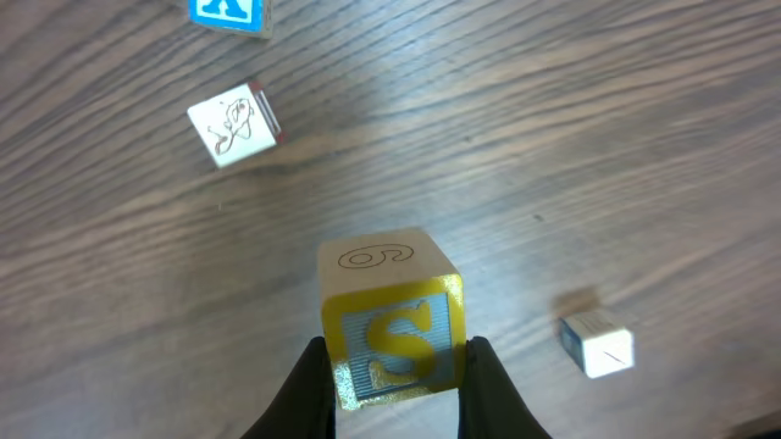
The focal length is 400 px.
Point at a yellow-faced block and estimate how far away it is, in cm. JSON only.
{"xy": [392, 287], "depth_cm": 8.1}
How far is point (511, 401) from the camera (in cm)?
6.5
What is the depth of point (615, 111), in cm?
23.2
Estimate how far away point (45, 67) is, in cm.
19.4
